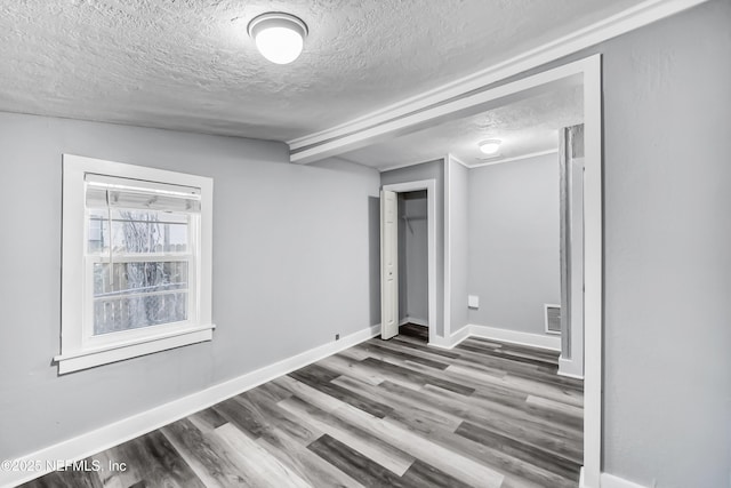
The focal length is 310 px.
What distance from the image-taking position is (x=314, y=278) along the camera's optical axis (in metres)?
3.68

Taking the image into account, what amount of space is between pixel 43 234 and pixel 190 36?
1.66 metres

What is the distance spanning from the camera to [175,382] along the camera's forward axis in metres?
2.53

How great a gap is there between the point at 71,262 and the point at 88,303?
307 millimetres

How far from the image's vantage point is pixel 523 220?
4.16 metres

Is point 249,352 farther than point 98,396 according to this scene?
Yes

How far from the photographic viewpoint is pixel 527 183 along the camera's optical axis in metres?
4.10

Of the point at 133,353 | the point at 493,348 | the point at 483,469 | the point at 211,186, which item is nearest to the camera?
the point at 483,469

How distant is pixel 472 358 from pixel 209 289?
2998 mm

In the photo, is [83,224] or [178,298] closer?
[83,224]

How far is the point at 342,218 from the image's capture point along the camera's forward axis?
4059 mm

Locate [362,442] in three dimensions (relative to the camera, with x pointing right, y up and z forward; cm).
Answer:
(-2, -140, 218)

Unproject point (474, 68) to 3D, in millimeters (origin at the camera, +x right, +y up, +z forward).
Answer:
(646, 1042, 1832)

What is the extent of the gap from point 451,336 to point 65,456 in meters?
3.75

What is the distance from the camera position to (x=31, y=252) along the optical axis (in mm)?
1950

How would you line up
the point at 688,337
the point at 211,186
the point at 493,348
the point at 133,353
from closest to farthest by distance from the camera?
the point at 688,337 < the point at 133,353 < the point at 211,186 < the point at 493,348

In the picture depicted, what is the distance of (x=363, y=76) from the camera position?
1.87 metres

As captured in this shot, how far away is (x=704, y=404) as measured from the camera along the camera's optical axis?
1.38 m

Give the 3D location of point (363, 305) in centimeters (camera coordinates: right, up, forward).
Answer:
(-2, -88, 440)

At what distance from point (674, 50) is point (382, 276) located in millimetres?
3520

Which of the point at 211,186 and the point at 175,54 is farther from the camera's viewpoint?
the point at 211,186

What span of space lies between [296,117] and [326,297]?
7.08ft

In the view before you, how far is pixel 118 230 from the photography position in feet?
7.61
